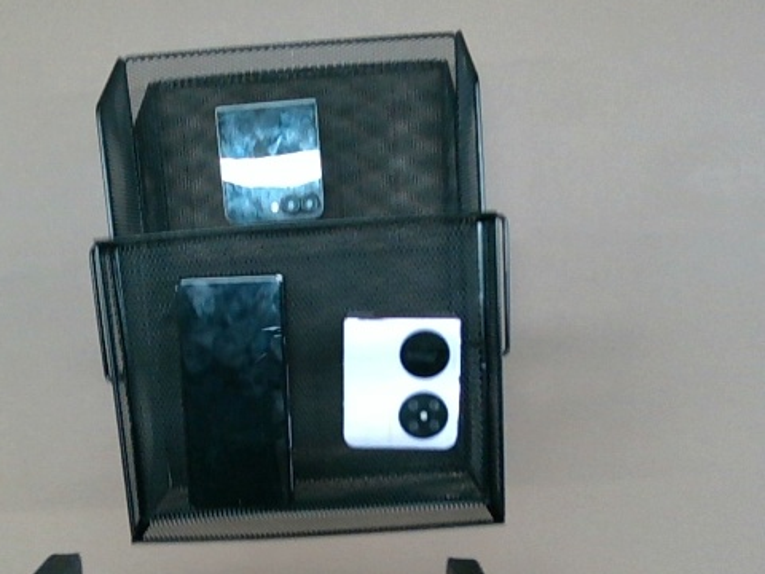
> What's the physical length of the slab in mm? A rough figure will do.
158 millimeters.
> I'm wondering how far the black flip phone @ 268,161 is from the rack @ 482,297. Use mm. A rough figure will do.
182 millimeters.
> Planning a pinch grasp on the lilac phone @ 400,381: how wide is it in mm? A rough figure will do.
75 millimeters.
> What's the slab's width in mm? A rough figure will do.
69 millimeters.
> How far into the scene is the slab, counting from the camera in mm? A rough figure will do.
410 millimeters.
